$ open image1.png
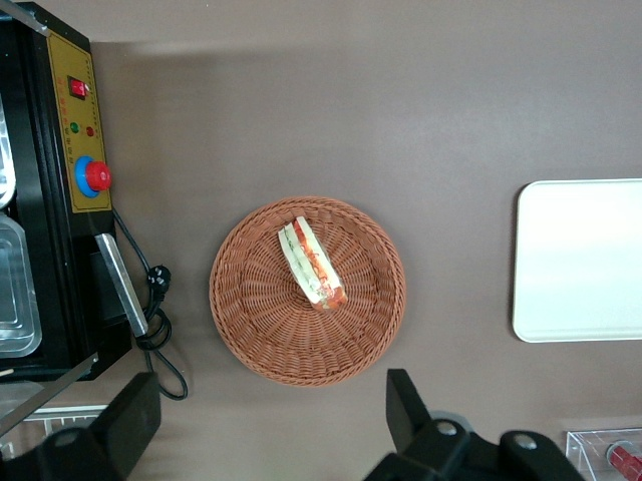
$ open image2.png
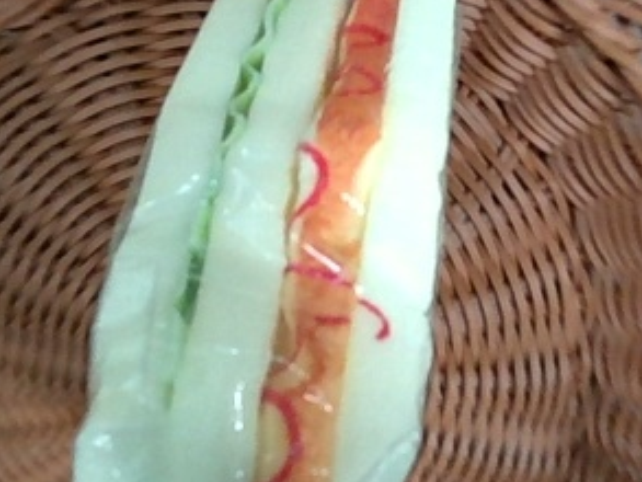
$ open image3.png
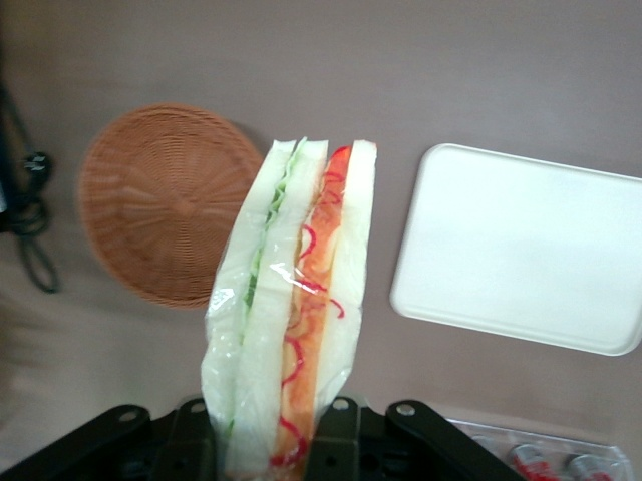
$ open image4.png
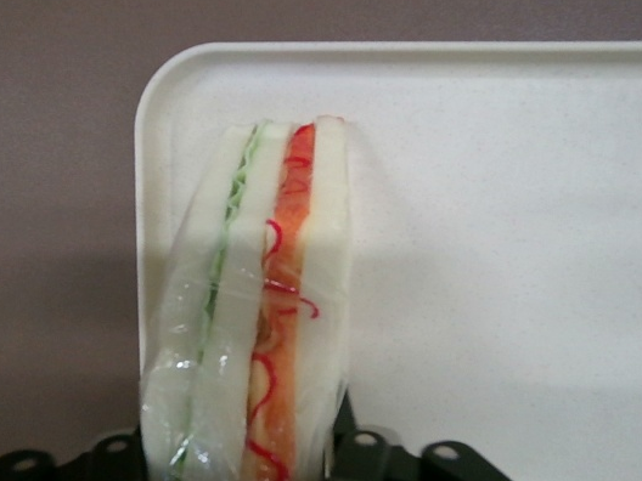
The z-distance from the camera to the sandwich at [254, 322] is 11 cm.
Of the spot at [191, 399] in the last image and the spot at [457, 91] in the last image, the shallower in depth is the spot at [191, 399] in the last image.
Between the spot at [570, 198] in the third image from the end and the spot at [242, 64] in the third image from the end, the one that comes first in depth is the spot at [242, 64] in the third image from the end.
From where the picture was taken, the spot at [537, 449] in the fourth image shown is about 19 cm away.
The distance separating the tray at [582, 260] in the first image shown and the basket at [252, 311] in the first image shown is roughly 54 cm.
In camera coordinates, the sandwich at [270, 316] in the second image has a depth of 12 cm.
